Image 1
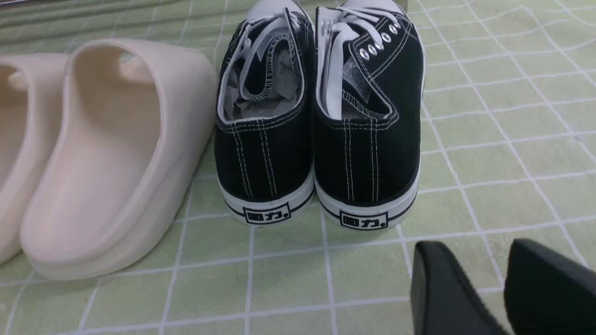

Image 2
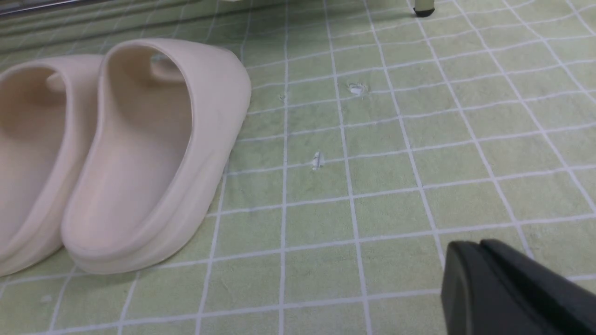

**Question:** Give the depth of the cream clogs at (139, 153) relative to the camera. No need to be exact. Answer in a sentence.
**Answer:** The cream clogs at (139, 153) sit about 35 cm away.

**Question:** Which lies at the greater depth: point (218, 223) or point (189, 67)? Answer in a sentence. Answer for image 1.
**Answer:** Point (189, 67) is farther.

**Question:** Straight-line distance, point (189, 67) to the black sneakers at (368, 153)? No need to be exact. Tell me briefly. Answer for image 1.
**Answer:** Roughly 20 cm.

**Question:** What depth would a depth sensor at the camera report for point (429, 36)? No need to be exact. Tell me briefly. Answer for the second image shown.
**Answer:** Approximately 44 cm.

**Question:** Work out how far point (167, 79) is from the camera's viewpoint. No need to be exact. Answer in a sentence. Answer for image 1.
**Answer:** The camera is 33 cm from point (167, 79).

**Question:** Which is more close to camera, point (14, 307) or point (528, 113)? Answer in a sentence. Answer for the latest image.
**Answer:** Point (14, 307) is nearer.

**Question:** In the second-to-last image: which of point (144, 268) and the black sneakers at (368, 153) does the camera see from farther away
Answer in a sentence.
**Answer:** Point (144, 268) is farther.

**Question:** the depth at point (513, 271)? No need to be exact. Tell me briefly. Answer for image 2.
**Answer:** Maybe 10 cm.

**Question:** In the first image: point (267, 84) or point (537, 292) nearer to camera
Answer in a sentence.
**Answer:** Point (537, 292) is the nearer one.

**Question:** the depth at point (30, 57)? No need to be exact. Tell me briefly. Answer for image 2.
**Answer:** Roughly 59 cm.

